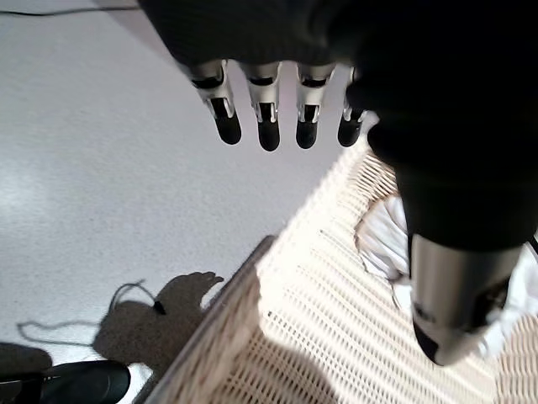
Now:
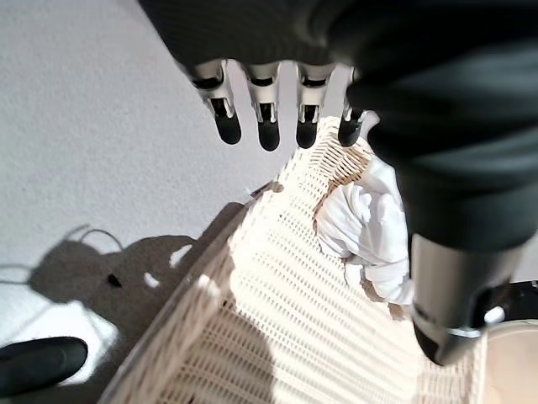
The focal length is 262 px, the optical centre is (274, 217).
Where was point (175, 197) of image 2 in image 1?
[218, 229]
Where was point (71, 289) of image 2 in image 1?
[120, 314]
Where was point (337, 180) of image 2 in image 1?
[377, 199]
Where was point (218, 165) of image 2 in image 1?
[258, 200]
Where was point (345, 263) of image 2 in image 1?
[392, 285]
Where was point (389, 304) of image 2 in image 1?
hidden
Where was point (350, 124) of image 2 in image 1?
on the gripper
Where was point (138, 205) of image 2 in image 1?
[185, 236]
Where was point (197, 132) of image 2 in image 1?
[239, 171]
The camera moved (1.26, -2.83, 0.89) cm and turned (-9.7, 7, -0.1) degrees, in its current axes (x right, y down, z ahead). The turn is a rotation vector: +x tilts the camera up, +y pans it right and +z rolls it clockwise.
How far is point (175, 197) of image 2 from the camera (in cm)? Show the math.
Match in image 1: (218, 229)
Lens distortion: small
Corrected for the turn = (218, 229) rotated by (9.7, -7, 0.1) degrees = (183, 184)
Shift in y = 184 - 197 = -13 px
Pixels from centre = 184 - 217 = -33 px
Depth = (focal length × move down - pixels from centre × move ahead) / shift = (262 × (-2.83) - (-33) × 0.89) / (-13) = (-741.46 - (-29.37)) / (-13) = -712.09 / (-13) = 54.8 cm
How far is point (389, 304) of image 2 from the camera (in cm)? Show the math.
Match in image 1: hidden, so can't triangulate
Depth by eye ≈ 34.1 cm
